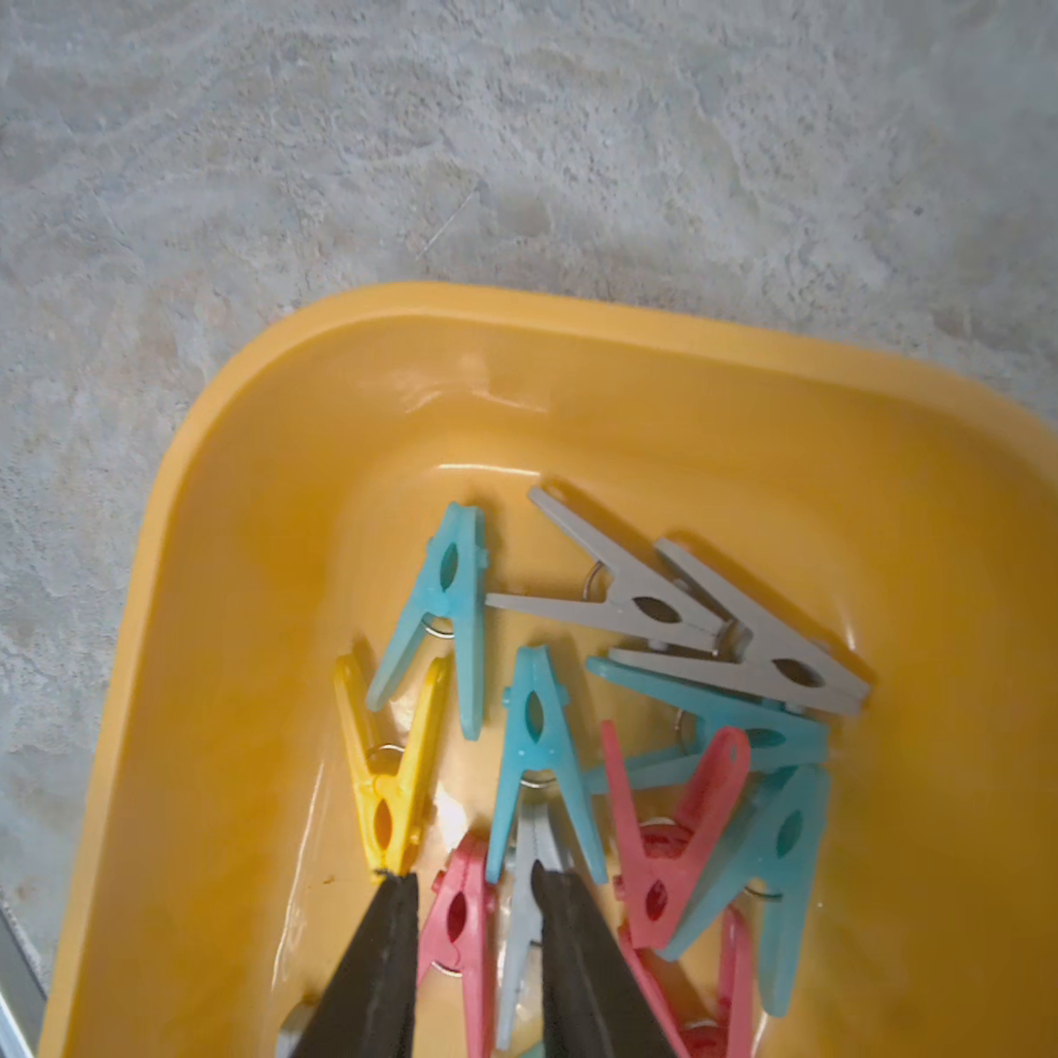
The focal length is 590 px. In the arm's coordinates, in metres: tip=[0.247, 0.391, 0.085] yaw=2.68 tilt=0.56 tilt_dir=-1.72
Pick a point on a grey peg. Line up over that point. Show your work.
Grey peg: at (518, 926)
Where the gripper would land: (522, 794)
Offset right in the image ≈ -0.001 m
Offset up in the image ≈ -0.030 m
Image right, in the arm's axes = (cos(yaw), sin(yaw)) = (cos(2.68), sin(2.68)) = (-0.895, 0.445)
Image up, in the arm's axes = (-sin(yaw), cos(yaw)) = (-0.445, -0.895)
Move = offset right * image right + offset up * image up = -0.001 * (-0.895, 0.445) + (-0.030) * (-0.445, -0.895) = (0.014, 0.026) m
Target = tip + move = (0.247, 0.391) + (0.014, 0.026) = (0.261, 0.417) m
Distance to move = sqrt(0.014^2 + 0.026^2) = 0.030 m
Already lined up (within 0.02 m)? 0.030 >= 0.02, so no
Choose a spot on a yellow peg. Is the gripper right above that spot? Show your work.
Yellow peg: at (391, 787)
Where the gripper would land: (522, 794)
Offset right in the image ≈ -0.034 m
Offset up in the image ≈ 0.000 m
Image right, in the arm's axes = (cos(yaw), sin(yaw)) = (cos(2.68), sin(2.68)) = (-0.895, 0.445)
Image up, in the arm's axes = (-sin(yaw), cos(yaw)) = (-0.445, -0.895)
Move = offset right * image right + offset up * image up = -0.034 * (-0.895, 0.445) + 0.000 * (-0.445, -0.895) = (0.030, -0.015) m
Target = tip + move = (0.247, 0.391) + (0.030, -0.015) = (0.277, 0.376) m
Distance to move = sqrt(0.030^2 + (-0.015)^2) = 0.034 m
Lined up (within 0.02 m)? 0.034 >= 0.02, so no
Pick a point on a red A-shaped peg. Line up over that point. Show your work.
Red A-shaped peg: at (460, 914)
Where the gripper would land: (522, 794)
Offset right in the image ≈ -0.017 m
Offset up in the image ≈ -0.031 m
Image right, in the arm's axes = (cos(yaw), sin(yaw)) = (cos(2.68), sin(2.68)) = (-0.895, 0.445)
Image up, in the arm's axes = (-sin(yaw), cos(yaw)) = (-0.445, -0.895)
Move = offset right * image right + offset up * image up = -0.017 * (-0.895, 0.445) + (-0.031) * (-0.445, -0.895) = (0.029, 0.020) m
Target = tip + move = (0.247, 0.391) + (0.029, 0.020) = (0.276, 0.411) m
Distance to move = sqrt(0.029^2 + 0.020^2) = 0.035 m
Already lined up (within 0.02 m)? 0.035 >= 0.02, so no
